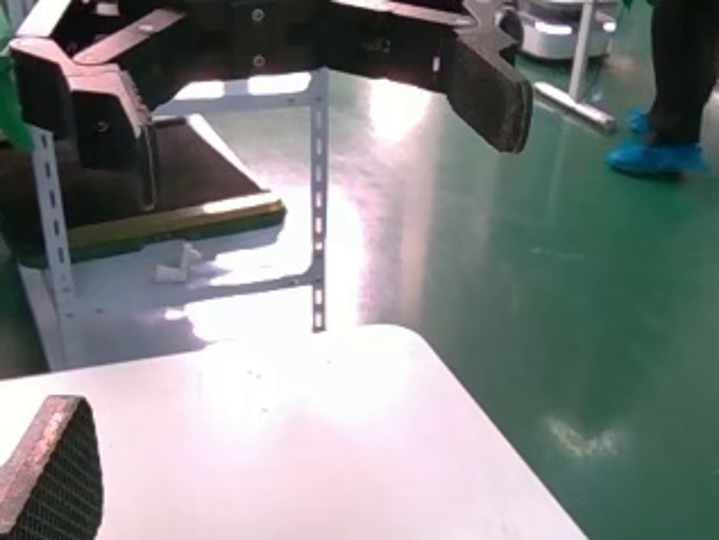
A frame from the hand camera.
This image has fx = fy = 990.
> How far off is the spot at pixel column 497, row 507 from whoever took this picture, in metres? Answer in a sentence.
From where the picture was taken, the spot at pixel column 497, row 507 is about 0.87 m away.
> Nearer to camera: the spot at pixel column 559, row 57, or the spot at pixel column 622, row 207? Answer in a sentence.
Looking at the spot at pixel column 559, row 57 and the spot at pixel column 622, row 207, what sits nearer the lens is the spot at pixel column 622, row 207.
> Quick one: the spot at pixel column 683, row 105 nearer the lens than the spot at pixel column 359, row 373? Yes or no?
No.
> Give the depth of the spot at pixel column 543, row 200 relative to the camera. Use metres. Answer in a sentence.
The range from the camera to the spot at pixel column 543, row 200 is 3.14 m.
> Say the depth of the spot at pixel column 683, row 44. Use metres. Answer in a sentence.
The photo places the spot at pixel column 683, row 44 at a depth of 3.29 m.
